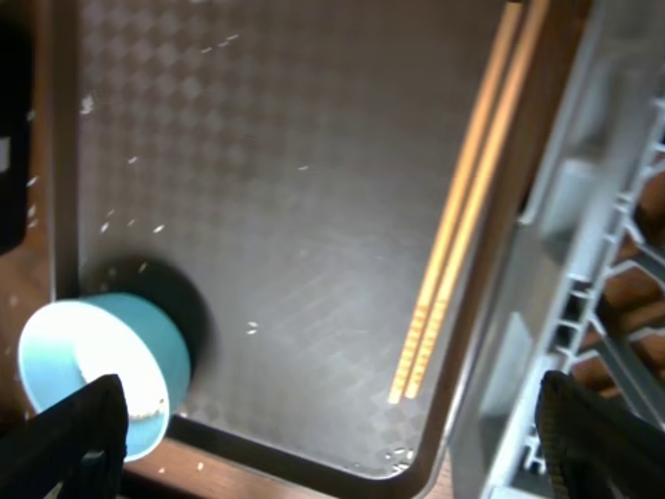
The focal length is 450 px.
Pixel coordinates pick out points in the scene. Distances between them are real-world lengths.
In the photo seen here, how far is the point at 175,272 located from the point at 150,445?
4.62 inches

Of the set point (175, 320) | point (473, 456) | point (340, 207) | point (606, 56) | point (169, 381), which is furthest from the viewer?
point (175, 320)

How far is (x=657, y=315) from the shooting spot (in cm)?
23.7

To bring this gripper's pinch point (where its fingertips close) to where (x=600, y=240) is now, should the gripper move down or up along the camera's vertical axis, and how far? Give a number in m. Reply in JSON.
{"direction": "up", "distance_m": 0.037}

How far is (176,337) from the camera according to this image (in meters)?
0.320

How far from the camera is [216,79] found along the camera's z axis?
0.273m

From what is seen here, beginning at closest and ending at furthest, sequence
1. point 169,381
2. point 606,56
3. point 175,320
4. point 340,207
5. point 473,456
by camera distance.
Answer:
point 606,56 < point 473,456 < point 340,207 < point 169,381 < point 175,320

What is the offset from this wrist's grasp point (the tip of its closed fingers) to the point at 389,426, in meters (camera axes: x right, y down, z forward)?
(0.038, 0.085, 0.209)

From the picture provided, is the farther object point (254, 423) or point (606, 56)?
point (254, 423)

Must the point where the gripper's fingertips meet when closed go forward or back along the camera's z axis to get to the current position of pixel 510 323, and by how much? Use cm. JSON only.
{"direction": "forward", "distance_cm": 11.8}

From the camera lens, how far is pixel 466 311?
263 mm

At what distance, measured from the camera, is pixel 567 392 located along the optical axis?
3.59 inches

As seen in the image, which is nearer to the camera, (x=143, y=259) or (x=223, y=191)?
(x=223, y=191)

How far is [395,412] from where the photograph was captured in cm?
30.0

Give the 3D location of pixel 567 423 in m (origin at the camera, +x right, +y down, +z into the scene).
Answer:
(0.048, 0.036, 0.091)

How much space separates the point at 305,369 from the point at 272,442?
72 mm

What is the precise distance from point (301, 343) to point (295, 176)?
0.366ft

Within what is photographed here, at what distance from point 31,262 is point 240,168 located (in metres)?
0.201

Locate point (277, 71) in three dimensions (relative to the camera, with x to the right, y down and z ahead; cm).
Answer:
(-3.2, -10.4, 26.2)

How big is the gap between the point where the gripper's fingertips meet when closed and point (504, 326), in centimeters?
15.0

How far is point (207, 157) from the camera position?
28.8cm

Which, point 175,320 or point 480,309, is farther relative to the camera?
point 175,320

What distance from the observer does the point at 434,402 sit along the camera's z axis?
0.286 m

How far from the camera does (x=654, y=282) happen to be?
23.4 cm

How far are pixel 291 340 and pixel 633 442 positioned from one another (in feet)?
0.815

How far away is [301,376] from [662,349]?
0.716 feet

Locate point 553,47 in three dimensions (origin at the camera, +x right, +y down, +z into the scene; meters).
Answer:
(0.109, -0.100, 0.218)
